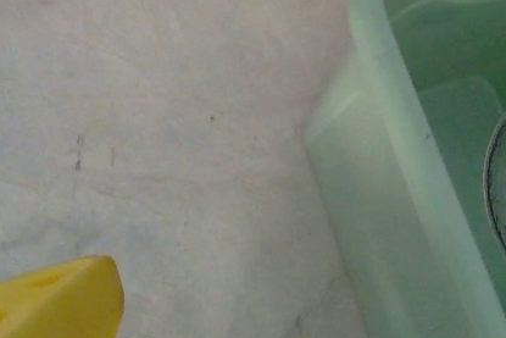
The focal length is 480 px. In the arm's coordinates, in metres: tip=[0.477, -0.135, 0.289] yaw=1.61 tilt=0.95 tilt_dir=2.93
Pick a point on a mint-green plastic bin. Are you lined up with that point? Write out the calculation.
Mint-green plastic bin: pixel (459, 23)
Spot straight below the gripper: (200, 317)
Gap right in the image ≈ 0.144 m
Gap up in the image ≈ 0.179 m
Image right, in the arm's axes = (cos(yaw), sin(yaw)) = (cos(1.61), sin(1.61)) = (-0.039, 0.999)
Image up, in the arm's axes = (-sin(yaw), cos(yaw)) = (-0.999, -0.039)
Move = gap right × image right + gap up × image up = 0.144 × (-0.039, 0.999) + 0.179 × (-0.999, -0.039) = (-0.184, 0.137) m
New position = tip + move = (0.477, -0.135) + (-0.184, 0.137) = (0.293, 0.002) m
Length of the move = √((-0.184)² + 0.137²) = 0.229 m
Lined up (within 0.02 m)? 0.229 ≥ 0.02, so no
